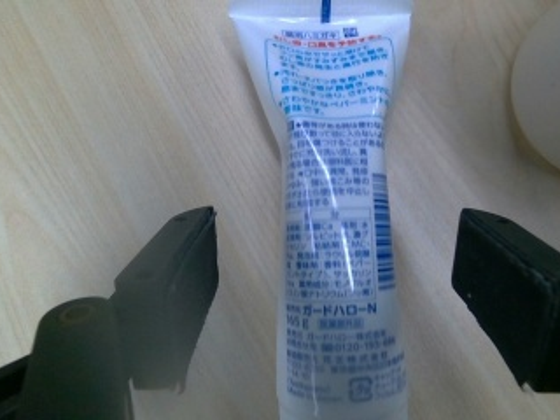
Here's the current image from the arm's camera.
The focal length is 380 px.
Question: Locate a white squeezable plastic tube and estimate the distance from the camera (inches).
Answer: [335, 217], 3.9 in

